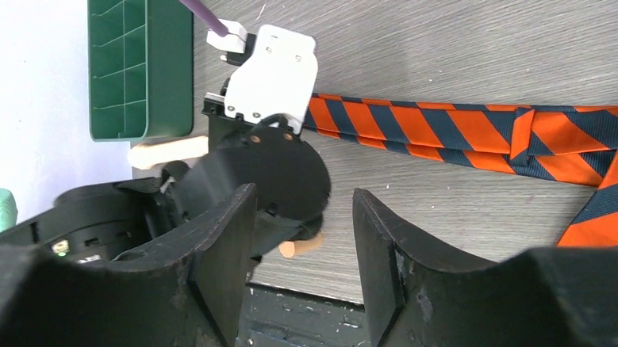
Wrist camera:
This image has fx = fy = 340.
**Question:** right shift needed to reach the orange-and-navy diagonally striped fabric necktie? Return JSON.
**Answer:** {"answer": true}

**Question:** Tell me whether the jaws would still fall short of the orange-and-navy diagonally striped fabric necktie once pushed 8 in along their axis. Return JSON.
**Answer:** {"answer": false}

